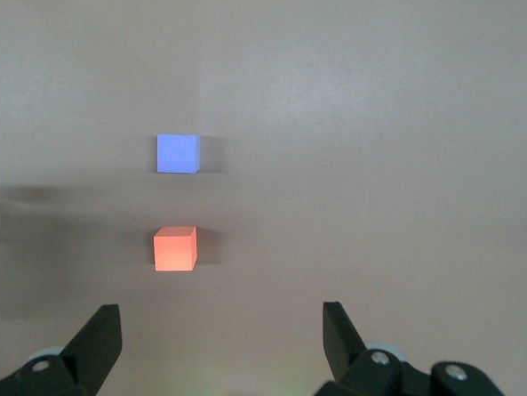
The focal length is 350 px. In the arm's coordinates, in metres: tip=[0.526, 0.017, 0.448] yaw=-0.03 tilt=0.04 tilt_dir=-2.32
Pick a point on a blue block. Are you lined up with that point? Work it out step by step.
Blue block: at (178, 150)
Spot straight below the gripper: (243, 179)
Offset right in the image ≈ -0.101 m
Offset up in the image ≈ 0.055 m
Image right, in the arm's axes = (cos(yaw), sin(yaw)) = (cos(-0.03), sin(-0.03)) = (1.000, -0.030)
Image up, in the arm's axes = (-sin(yaw), cos(yaw)) = (0.030, 1.000)
Move = offset right · image right + offset up · image up = -0.101 · (1.000, -0.030) + 0.055 · (0.030, 1.000) = (-0.099, 0.058) m
Goal = tip + move = (0.526, 0.017) + (-0.099, 0.058) = (0.427, 0.075) m
Distance to move = √((-0.099)² + 0.058²) = 0.115 m
Lined up (within 0.02 m)? 0.115 ≥ 0.02, so no
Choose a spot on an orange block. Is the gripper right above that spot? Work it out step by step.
Orange block: at (174, 242)
Spot straight below the gripper: (243, 179)
Offset right in the image ≈ -0.113 m
Offset up in the image ≈ -0.096 m
Image right, in the arm's axes = (cos(yaw), sin(yaw)) = (cos(-0.03), sin(-0.03)) = (1.000, -0.030)
Image up, in the arm's axes = (-sin(yaw), cos(yaw)) = (0.030, 1.000)
Move = offset right · image right + offset up · image up = -0.113 · (1.000, -0.030) + (-0.096) · (0.030, 1.000) = (-0.116, -0.093) m
Goal = tip + move = (0.526, 0.017) + (-0.116, -0.093) = (0.410, -0.076) m
Distance to move = √((-0.116)² + (-0.093)²) = 0.149 m
Lined up (within 0.02 m)? 0.149 ≥ 0.02, so no
